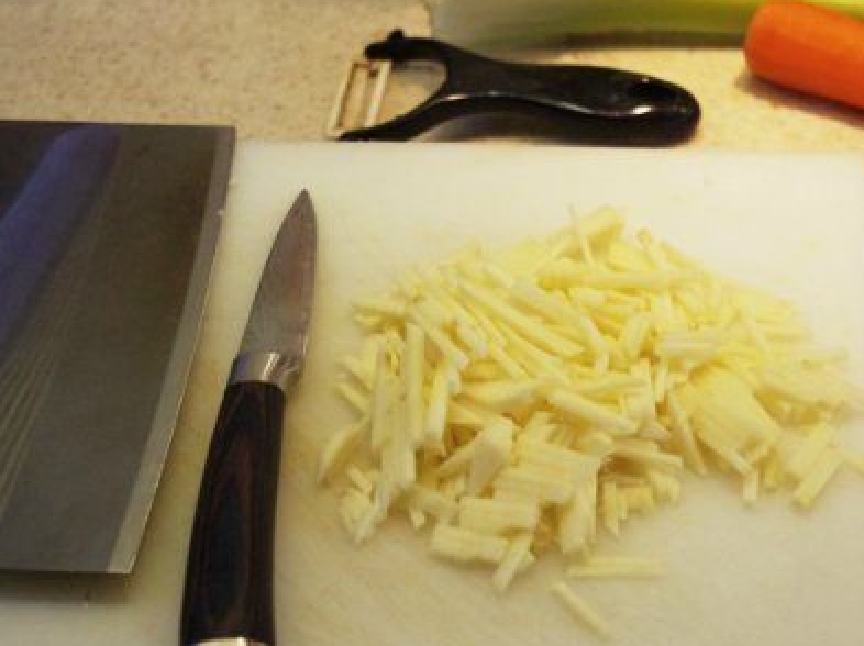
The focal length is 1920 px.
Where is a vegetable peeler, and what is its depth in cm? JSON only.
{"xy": [515, 97], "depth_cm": 79.0}
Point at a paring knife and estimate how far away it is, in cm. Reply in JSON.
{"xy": [249, 482], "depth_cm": 62.7}
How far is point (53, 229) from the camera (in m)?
0.72
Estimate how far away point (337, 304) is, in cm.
71.9
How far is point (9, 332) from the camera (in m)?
0.69
